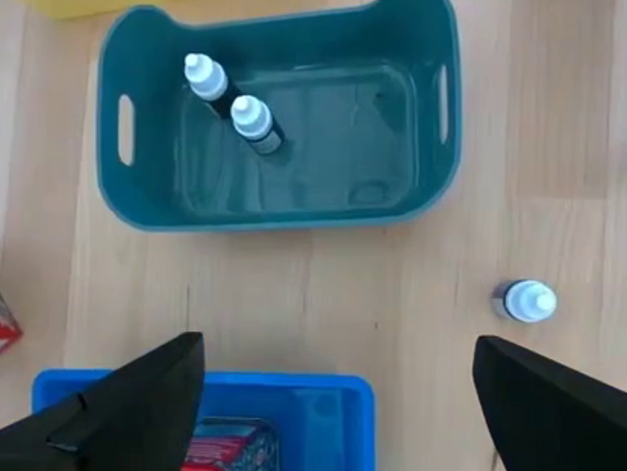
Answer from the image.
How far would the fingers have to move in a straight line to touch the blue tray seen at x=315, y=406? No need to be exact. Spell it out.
one hundred fifty-three millimetres
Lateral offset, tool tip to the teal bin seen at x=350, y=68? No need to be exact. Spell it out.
right twenty millimetres
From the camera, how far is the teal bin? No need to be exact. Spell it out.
two hundred fifty-six millimetres
